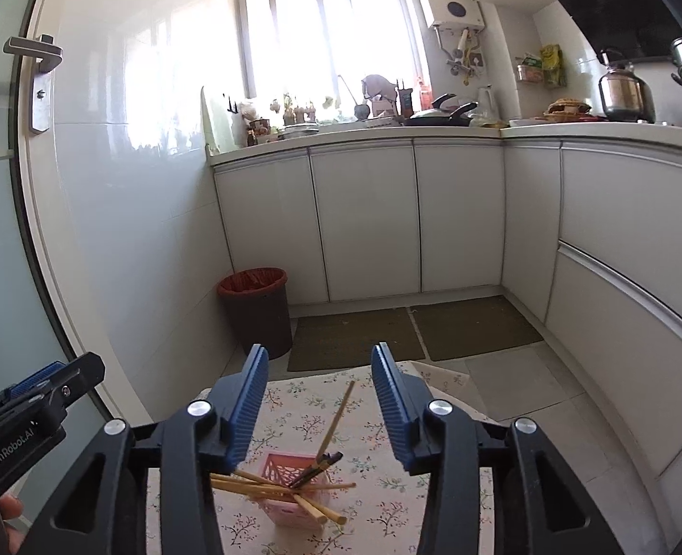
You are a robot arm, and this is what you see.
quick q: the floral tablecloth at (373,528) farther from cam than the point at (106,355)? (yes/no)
no
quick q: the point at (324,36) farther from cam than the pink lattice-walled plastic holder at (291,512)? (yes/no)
yes
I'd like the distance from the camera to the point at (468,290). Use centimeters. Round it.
approximately 128 cm
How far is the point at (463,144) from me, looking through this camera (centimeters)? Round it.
approximately 102 cm
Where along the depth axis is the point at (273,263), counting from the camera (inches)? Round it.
approximately 48 in
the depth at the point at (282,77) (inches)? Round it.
approximately 58 in
